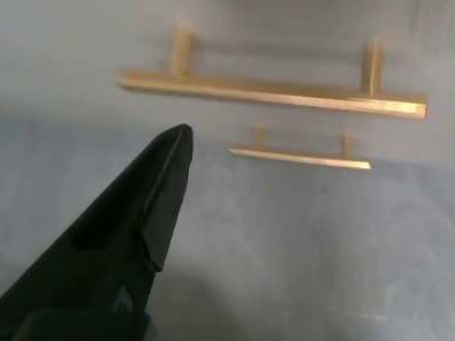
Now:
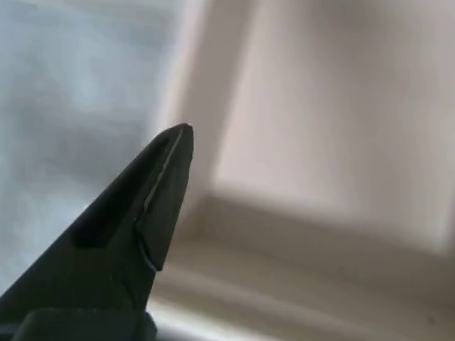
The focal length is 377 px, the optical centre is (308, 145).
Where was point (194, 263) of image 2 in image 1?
out of view
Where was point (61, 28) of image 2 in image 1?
out of view
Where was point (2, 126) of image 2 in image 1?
out of view
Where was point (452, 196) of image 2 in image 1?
out of view
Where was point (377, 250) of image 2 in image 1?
out of view
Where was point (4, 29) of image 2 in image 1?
out of view
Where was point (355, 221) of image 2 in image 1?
out of view
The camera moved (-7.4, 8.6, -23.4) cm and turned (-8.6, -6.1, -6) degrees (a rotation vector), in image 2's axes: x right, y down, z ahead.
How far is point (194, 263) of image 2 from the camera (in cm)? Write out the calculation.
In image 1: out of view, so can't triangulate
Depth by eye ≈ 41.8 cm
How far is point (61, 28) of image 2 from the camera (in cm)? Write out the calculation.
In image 1: out of view, so can't triangulate
Depth by eye ≈ 91.9 cm
